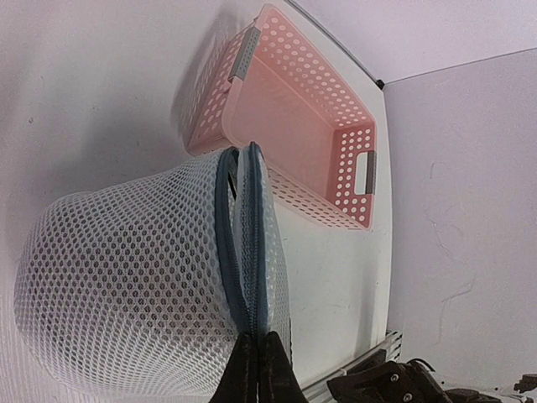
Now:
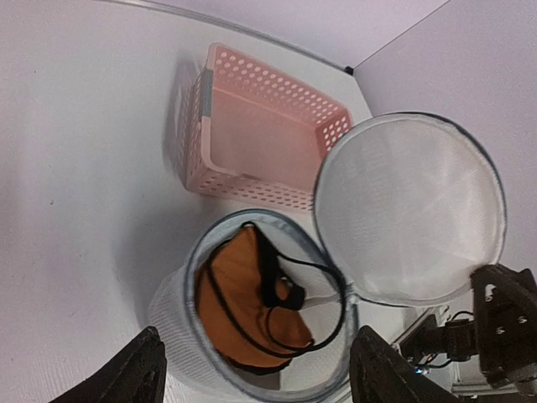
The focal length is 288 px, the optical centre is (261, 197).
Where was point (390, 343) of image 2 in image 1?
[338, 368]
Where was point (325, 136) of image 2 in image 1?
[343, 141]
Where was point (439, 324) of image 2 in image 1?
[387, 359]
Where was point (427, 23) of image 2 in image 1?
[473, 69]
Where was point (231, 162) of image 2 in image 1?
[242, 136]
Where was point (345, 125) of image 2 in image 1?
[367, 138]
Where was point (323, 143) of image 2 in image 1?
[338, 148]
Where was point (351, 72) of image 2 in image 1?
[382, 87]
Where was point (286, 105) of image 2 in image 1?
[315, 96]
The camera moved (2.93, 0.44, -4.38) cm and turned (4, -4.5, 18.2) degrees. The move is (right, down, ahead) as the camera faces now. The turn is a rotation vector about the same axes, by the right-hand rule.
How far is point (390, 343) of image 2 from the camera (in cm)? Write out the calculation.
In image 1: (338, 368)
Lens distortion: too large to triangulate
Estimated depth ≈ 48.7 cm
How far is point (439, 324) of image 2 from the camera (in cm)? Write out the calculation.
In image 1: (387, 359)
Lens distortion: too large to triangulate
Estimated depth ≈ 60.6 cm
